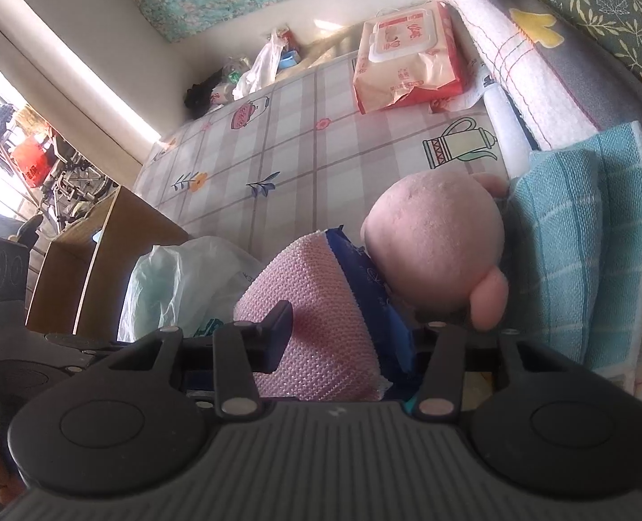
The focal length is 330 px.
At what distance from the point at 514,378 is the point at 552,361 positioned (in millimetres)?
15

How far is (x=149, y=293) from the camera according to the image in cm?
23.2

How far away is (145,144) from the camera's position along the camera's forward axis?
1487 mm

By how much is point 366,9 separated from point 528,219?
166.6cm

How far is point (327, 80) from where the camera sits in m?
0.414

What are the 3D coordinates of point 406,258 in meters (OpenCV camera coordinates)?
(0.044, -0.001, 0.171)

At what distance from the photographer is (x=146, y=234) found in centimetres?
35.6

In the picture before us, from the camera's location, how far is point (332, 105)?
37.9cm

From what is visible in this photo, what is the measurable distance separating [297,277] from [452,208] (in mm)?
90

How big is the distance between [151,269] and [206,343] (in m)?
0.184

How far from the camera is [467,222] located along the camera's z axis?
6.57 inches

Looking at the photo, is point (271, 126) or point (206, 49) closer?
point (271, 126)

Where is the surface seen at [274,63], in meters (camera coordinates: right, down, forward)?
(-0.230, -0.913, 1.377)

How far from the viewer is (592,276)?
116 millimetres

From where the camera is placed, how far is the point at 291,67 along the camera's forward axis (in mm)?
1468

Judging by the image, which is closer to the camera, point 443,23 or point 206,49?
point 443,23

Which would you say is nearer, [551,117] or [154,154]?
[551,117]

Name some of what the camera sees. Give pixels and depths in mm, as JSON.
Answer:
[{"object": "cardboard box", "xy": [109, 235], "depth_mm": 312}]
